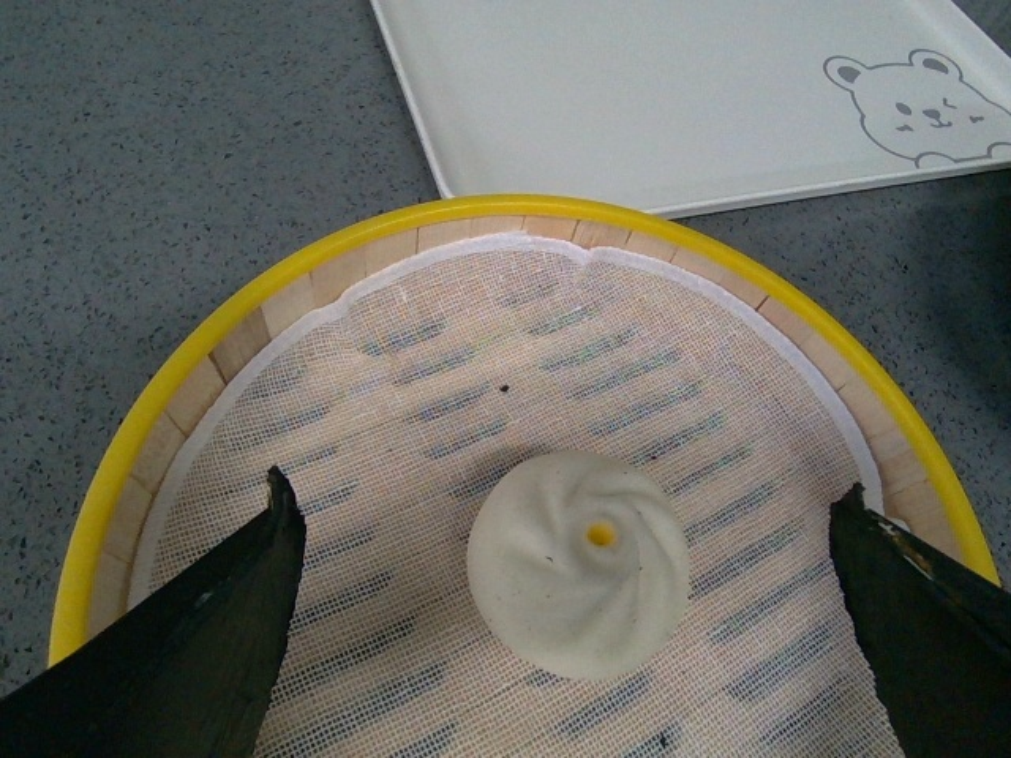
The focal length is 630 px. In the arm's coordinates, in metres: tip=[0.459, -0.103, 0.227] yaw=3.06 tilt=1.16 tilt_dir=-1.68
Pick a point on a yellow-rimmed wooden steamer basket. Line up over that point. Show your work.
Yellow-rimmed wooden steamer basket: pixel (921, 490)
Where the gripper would land: (518, 620)
Offset right in the picture: about 0.114 m
Offset up in the picture: about 0.040 m
Picture right, in the arm's axes = (cos(yaw), sin(yaw)) = (cos(3.06), sin(3.06)) = (-0.997, 0.082)
Picture up, in the arm's axes = (-sin(yaw), cos(yaw)) = (-0.082, -0.997)
Move = offset right * picture right + offset up * picture up = 0.114 * (-0.997, 0.082) + 0.040 * (-0.082, -0.997) = (-0.117, -0.031) m
Goal = tip + move = (0.459, -0.103) + (-0.117, -0.031) = (0.342, -0.134) m
Length of the move = sqrt((-0.117)^2 + (-0.031)^2) = 0.121 m
Lined up before moving (within 0.02 m)? 0.121 >= 0.02, so no
